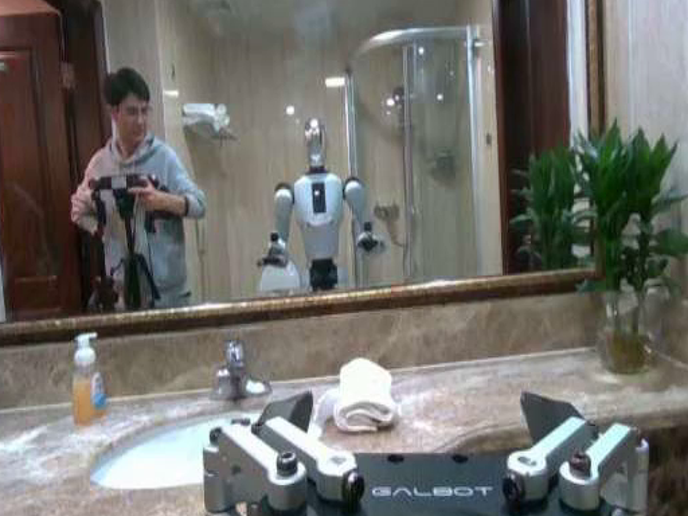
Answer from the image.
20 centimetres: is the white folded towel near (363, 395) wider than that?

No.

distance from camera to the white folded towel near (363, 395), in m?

0.85

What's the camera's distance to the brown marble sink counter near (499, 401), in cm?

93

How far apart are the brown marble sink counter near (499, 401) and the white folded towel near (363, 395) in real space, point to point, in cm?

30

